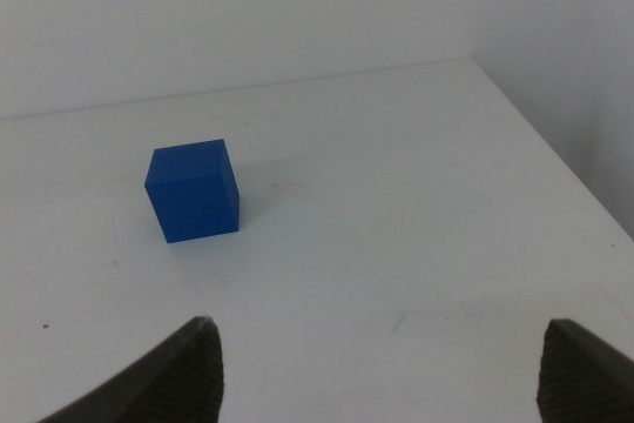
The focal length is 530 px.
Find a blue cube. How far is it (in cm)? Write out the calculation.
Pixel: (193, 189)
Endpoints: (184, 145), (200, 237)
Apparent span = √((200 − 184)² + (237 − 145)²) = 93 px
Physical span ≈ 6.9 cm
Distance from the camera = focal length × physical span ÷ apparent span = 530 × 6.9 ÷ 93 = 39.3 cm
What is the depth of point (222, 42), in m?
0.589
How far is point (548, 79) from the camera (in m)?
0.654
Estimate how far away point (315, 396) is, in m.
0.269
